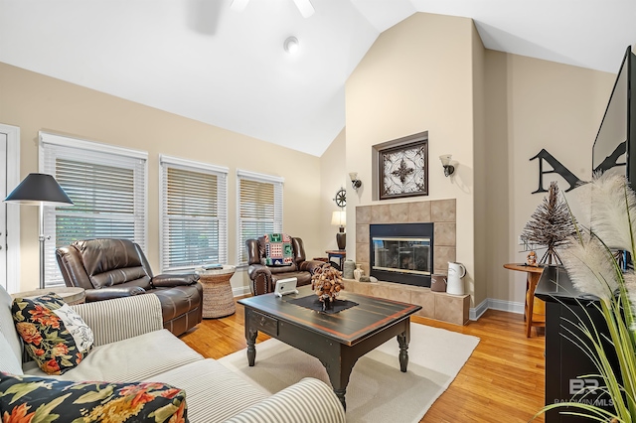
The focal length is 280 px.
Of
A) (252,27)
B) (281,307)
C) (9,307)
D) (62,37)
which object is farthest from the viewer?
(252,27)

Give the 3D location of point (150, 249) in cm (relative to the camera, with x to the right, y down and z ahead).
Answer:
(-225, 51, 375)

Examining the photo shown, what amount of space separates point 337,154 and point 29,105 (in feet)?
14.7

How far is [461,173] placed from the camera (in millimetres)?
3494

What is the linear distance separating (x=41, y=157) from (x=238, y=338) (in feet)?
9.28

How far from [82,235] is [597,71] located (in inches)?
244

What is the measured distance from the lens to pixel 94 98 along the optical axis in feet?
10.9

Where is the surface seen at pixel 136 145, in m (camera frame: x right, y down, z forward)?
(-2.36, -0.86, 3.64)

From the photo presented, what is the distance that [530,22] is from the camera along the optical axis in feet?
9.73

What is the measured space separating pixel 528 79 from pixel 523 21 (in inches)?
34.1

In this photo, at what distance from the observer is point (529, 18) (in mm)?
2914

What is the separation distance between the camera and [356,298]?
8.07ft

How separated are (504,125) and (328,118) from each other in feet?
9.33

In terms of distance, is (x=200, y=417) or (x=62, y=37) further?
(x=62, y=37)

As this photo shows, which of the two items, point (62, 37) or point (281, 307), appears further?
point (62, 37)

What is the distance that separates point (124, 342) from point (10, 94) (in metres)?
2.95

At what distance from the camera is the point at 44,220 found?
9.78ft

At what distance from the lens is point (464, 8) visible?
10.8ft

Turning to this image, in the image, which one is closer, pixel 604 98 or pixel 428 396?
pixel 428 396

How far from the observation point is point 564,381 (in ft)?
3.77

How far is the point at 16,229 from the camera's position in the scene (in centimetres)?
281

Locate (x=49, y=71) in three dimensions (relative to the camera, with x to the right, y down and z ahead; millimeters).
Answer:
(-2876, -1494, 2990)

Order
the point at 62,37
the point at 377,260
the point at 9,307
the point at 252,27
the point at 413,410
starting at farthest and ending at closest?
1. the point at 377,260
2. the point at 252,27
3. the point at 62,37
4. the point at 413,410
5. the point at 9,307
